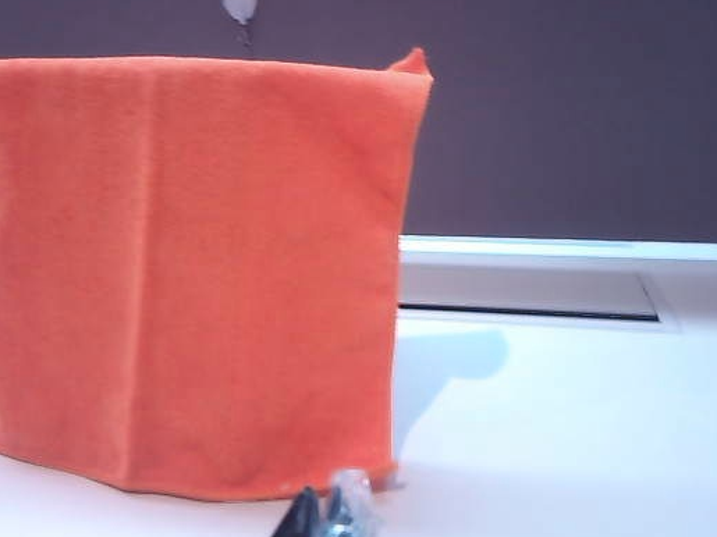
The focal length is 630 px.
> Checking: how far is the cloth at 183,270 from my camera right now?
About 35.2 cm
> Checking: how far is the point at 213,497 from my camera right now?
About 35.7 cm
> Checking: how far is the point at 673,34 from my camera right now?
About 53.1 cm
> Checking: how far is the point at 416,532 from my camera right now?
About 32.7 cm
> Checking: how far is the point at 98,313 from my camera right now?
About 37.0 cm
